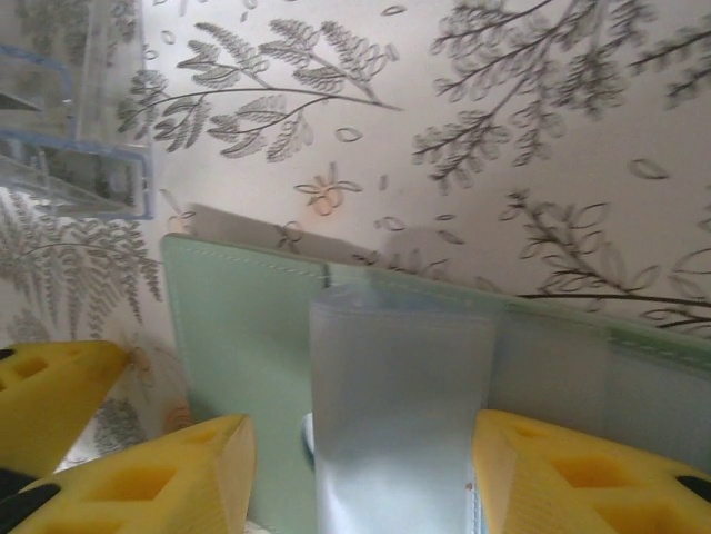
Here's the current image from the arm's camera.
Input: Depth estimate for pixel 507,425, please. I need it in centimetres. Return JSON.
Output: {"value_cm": 8.0}
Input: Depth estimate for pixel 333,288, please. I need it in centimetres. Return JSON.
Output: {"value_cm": 10.6}
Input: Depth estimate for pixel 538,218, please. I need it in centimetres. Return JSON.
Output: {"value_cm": 8.4}
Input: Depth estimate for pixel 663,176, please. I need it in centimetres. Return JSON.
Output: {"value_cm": 7.2}
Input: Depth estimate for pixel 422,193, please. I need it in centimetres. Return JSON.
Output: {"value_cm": 9.6}
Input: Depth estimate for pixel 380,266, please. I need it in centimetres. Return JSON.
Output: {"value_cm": 10.6}
